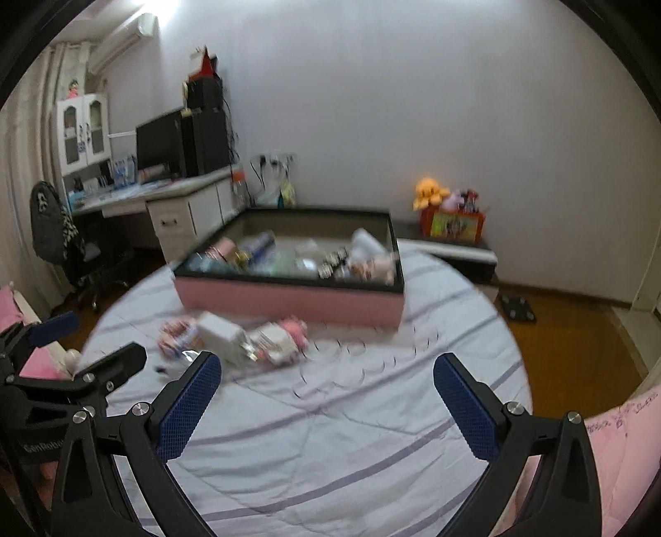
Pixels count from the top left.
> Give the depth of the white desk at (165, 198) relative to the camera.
I'd estimate 1.003 m.
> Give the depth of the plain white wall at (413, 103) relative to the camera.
I'd estimate 1.020 m.
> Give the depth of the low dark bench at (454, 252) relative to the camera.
I'd estimate 1.069 m.
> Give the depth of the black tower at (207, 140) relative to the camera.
I'd estimate 1.084 m.
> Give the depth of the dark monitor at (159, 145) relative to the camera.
I'd estimate 1.224 m.
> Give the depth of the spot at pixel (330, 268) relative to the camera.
I'd estimate 0.296 m.
